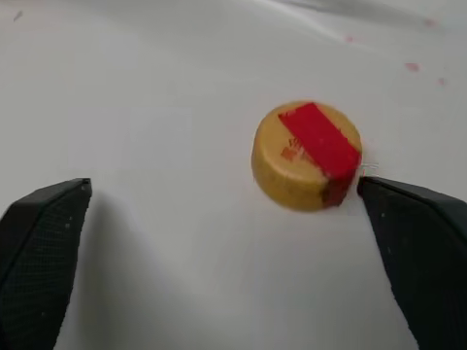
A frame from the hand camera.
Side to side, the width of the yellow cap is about 0.027 metres.
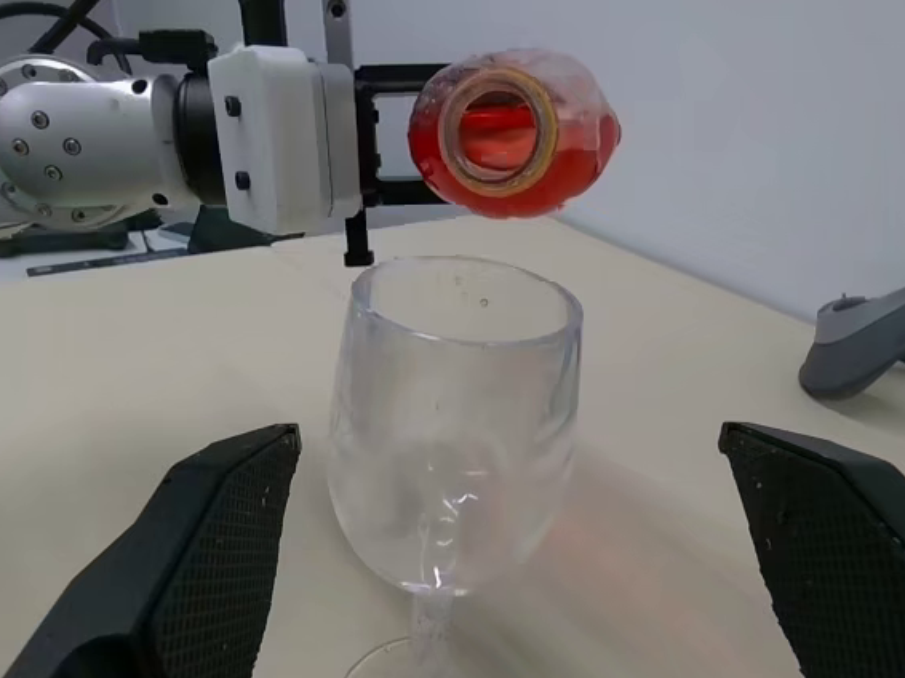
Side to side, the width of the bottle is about 0.060 metres.
